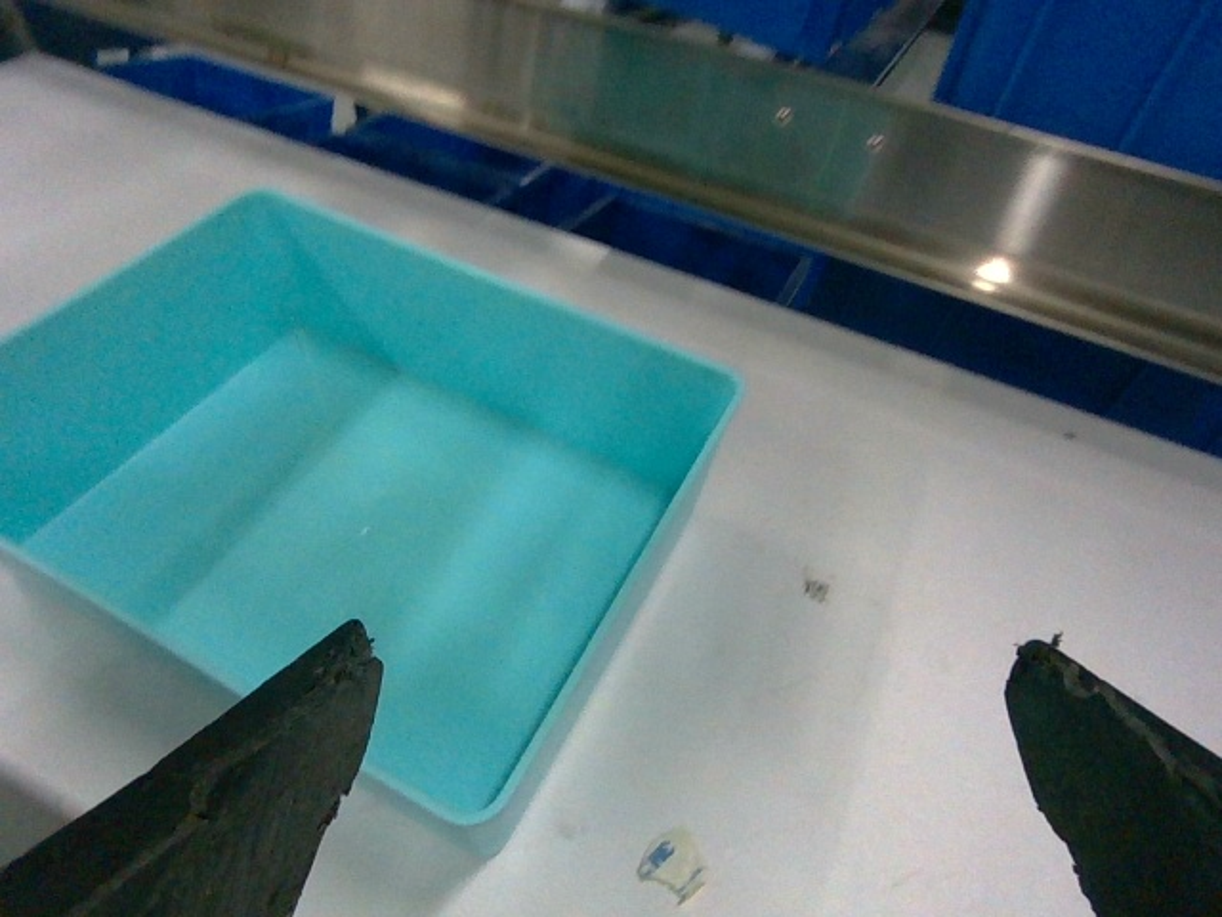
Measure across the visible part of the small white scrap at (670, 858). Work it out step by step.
True size ≈ 2.6 cm
Edge pixels: (650, 846), (704, 878)
Size in pixels = √((704 - 650)² + (878 - 846)²) = 63 px
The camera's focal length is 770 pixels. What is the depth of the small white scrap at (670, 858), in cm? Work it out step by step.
Distance = focal length × true size / size in pixels = 770 × 2.6 / 63 = 31.8 cm
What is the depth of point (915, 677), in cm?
39.6
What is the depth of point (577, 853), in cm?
32.2
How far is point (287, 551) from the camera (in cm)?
40.7
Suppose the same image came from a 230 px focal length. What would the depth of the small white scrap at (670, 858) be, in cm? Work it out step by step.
Distance = focal length × true size / size in pixels = 230 × 2.6 / 63 = 9.5 cm
